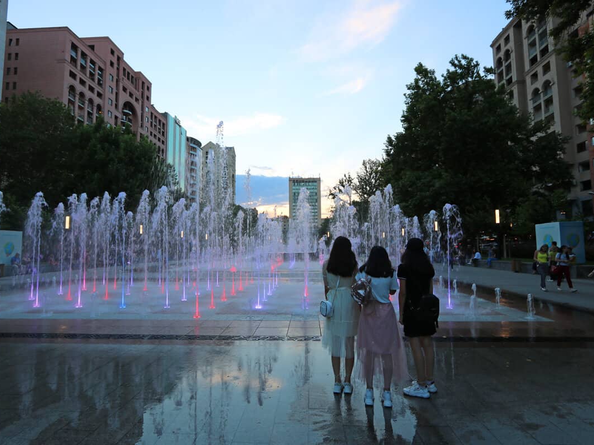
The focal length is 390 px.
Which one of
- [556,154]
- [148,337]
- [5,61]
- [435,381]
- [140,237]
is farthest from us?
[5,61]

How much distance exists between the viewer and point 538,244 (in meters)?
22.3

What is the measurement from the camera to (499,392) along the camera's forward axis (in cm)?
418

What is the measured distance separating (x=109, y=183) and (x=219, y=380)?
31764mm

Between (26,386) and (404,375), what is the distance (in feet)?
13.5

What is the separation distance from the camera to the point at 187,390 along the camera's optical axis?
4.25 m

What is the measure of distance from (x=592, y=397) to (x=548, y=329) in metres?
3.73

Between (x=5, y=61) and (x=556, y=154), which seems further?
(x=5, y=61)

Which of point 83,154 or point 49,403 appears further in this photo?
point 83,154

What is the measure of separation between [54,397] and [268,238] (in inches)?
1854

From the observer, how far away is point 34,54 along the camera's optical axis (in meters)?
55.2

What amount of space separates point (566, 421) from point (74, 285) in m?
18.7

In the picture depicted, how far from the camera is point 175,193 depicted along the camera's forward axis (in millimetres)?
52919

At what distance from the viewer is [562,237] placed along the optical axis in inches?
783

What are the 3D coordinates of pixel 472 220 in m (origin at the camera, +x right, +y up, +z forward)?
(12.37, 0.13, 27.90)

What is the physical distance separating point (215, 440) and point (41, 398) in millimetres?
2158

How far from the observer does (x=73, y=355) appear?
572cm

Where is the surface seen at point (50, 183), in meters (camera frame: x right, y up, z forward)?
(-21.30, 3.33, 33.49)

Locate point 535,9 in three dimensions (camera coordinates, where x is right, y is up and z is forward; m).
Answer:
(6.28, 5.62, 10.44)

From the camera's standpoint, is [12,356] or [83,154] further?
[83,154]

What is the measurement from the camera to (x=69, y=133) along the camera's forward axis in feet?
110

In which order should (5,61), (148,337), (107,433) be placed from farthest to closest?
(5,61) > (148,337) > (107,433)

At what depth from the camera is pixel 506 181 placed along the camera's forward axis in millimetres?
26568
